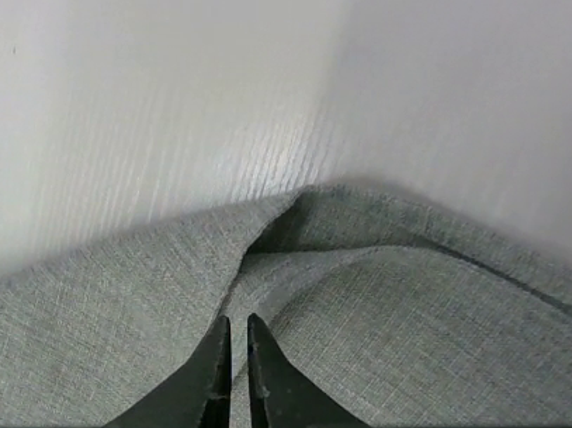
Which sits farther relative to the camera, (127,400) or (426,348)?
(127,400)

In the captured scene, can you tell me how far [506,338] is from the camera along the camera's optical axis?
0.156m

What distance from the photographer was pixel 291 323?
0.592 ft

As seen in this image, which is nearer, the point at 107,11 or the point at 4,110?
the point at 107,11

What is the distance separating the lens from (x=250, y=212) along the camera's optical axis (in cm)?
16.7

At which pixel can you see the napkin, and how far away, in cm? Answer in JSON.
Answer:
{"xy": [430, 345], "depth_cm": 16.4}

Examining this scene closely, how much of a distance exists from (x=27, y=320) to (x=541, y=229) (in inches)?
7.29

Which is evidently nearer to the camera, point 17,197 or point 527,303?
point 527,303

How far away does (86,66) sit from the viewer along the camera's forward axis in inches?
7.86

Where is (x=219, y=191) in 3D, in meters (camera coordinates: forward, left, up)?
(0.186, 0.022, 0.007)

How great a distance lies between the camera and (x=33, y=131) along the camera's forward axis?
213mm

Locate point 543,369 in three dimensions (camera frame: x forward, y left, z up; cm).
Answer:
(15.4, -7.1, -4.3)

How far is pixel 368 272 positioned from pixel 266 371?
2.96 inches

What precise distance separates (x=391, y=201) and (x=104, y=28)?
0.119 m

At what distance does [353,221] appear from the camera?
0.169 metres

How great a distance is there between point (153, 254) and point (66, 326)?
0.058 metres

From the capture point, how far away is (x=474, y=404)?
0.530ft

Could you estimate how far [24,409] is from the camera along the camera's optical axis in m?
0.225
